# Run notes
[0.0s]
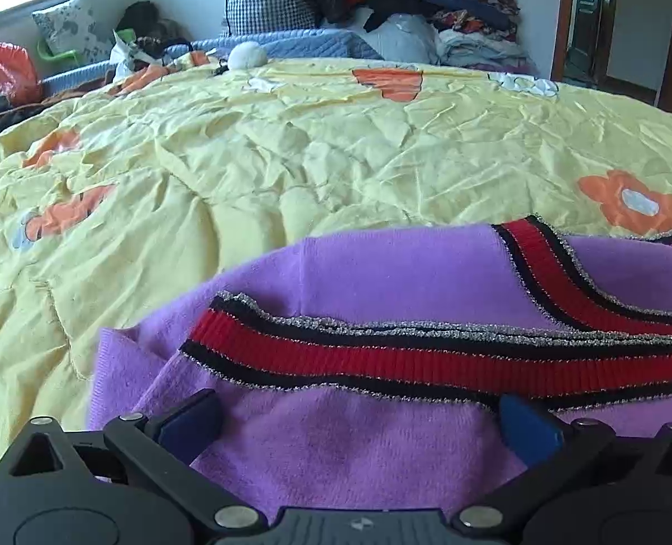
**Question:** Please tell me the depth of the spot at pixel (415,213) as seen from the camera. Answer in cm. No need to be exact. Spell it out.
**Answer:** twenty-four centimetres

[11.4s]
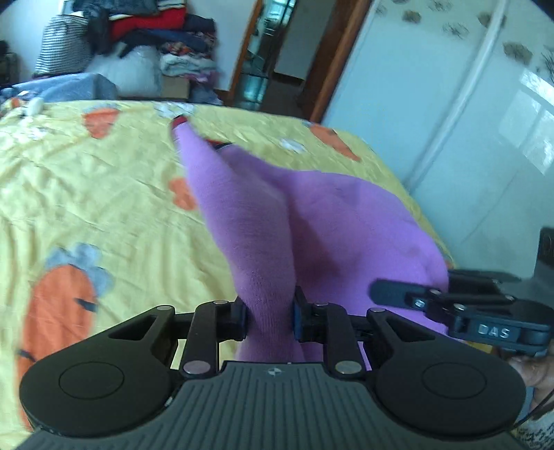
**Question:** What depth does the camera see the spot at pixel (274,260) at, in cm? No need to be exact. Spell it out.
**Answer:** twelve centimetres

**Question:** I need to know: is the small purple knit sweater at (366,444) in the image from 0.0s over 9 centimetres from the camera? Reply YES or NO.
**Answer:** YES

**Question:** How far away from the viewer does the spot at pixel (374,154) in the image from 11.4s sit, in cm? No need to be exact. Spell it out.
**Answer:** sixty-eight centimetres

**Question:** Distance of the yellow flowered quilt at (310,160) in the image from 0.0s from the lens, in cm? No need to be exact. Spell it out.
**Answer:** thirty centimetres

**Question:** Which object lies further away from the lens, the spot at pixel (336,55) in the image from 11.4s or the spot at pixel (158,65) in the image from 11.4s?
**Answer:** the spot at pixel (158,65) in the image from 11.4s

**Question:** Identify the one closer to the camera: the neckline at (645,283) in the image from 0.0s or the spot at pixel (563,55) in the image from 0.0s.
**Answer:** the neckline at (645,283) in the image from 0.0s

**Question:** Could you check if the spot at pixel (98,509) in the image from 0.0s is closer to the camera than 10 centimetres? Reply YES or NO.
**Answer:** YES

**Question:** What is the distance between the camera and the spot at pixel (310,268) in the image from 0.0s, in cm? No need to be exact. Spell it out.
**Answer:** eighteen centimetres

